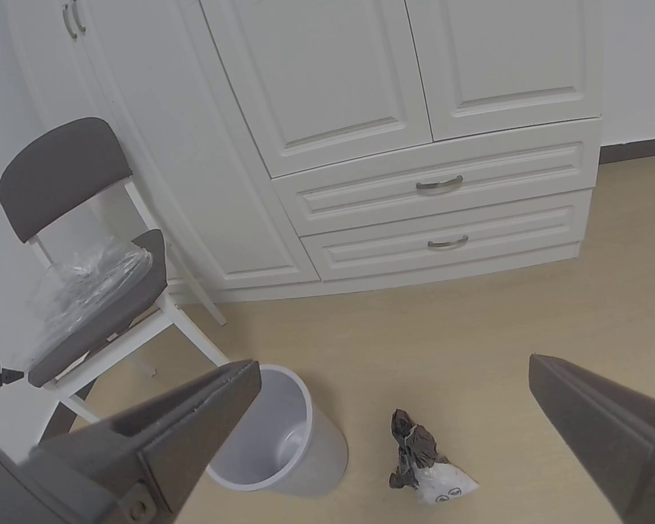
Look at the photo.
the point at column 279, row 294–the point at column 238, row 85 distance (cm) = 68.0
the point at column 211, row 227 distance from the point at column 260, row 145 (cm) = 33.4
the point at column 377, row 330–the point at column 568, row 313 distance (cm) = 51.8
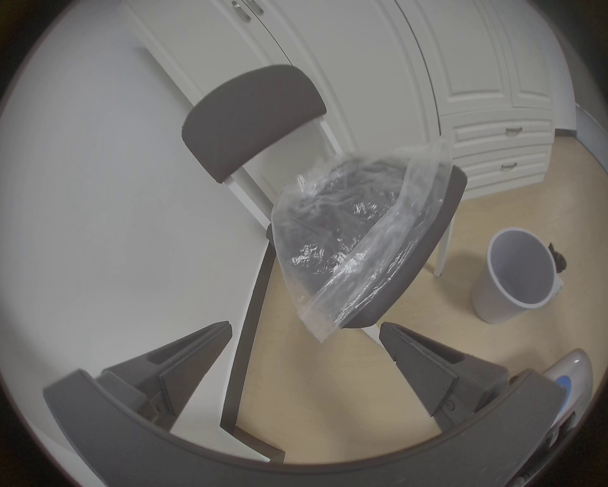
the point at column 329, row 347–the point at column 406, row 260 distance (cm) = 53.0
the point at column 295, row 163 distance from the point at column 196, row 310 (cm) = 71.9
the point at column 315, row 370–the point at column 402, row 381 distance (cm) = 31.3
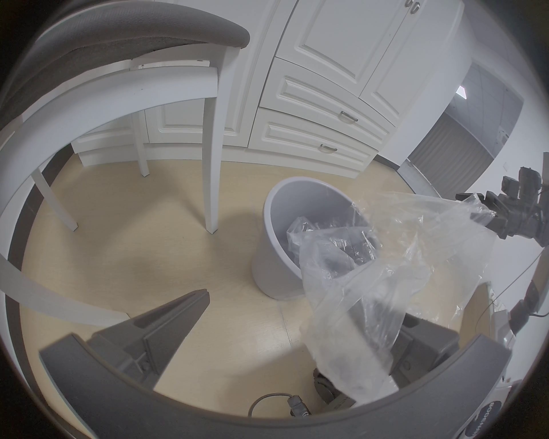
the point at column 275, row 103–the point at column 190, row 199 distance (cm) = 45.4
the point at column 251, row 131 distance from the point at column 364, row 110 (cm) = 52.6
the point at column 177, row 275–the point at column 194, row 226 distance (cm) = 15.0
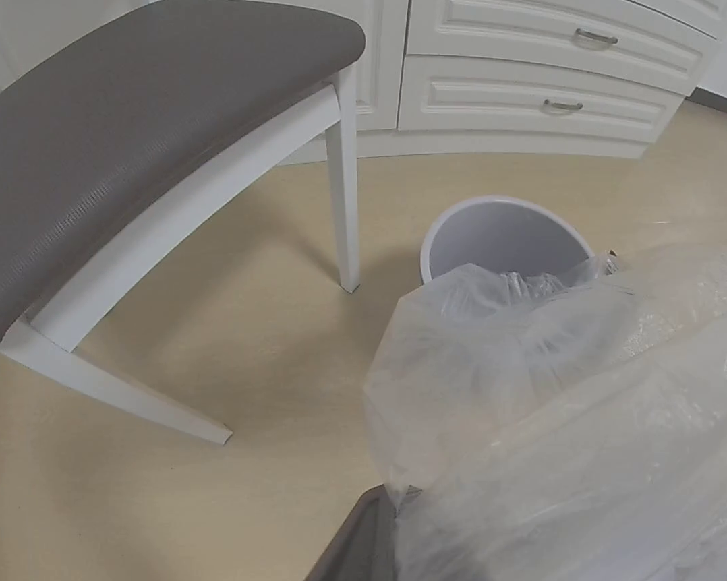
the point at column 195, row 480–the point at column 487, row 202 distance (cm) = 58.2
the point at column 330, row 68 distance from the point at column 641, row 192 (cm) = 98.2
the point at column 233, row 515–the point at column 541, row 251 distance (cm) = 59.0
